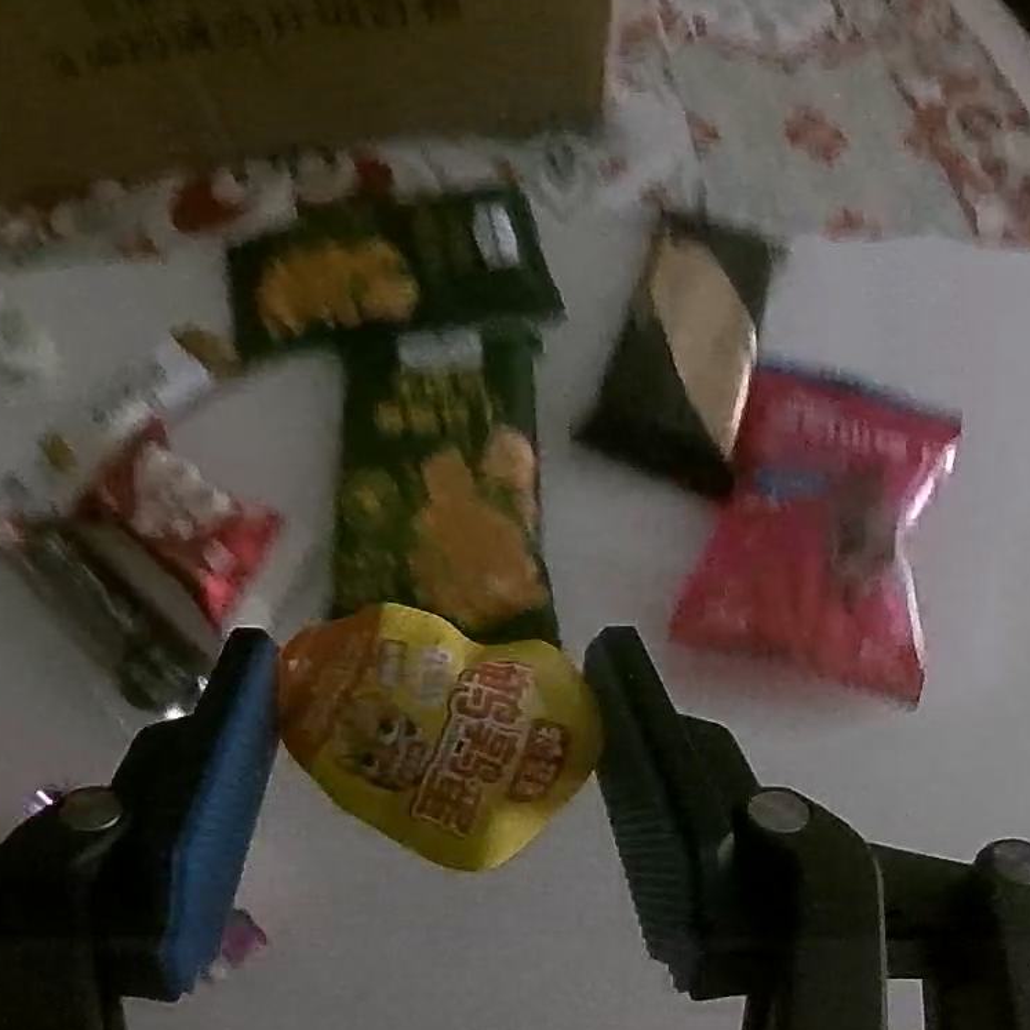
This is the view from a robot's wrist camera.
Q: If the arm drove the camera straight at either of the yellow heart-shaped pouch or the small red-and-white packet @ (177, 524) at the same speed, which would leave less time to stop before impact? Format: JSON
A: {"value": "the yellow heart-shaped pouch"}
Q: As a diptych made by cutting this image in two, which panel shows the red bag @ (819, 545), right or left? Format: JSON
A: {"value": "right"}
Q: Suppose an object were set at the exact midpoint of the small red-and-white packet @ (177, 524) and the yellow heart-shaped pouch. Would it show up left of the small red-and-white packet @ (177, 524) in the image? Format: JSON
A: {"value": "no"}
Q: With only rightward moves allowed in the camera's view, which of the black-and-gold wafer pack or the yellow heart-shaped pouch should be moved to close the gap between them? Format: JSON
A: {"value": "the yellow heart-shaped pouch"}
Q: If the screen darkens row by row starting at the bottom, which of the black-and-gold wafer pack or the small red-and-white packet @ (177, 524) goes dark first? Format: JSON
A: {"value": "the small red-and-white packet"}
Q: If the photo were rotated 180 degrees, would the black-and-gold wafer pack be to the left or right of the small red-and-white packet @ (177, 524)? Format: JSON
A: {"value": "left"}
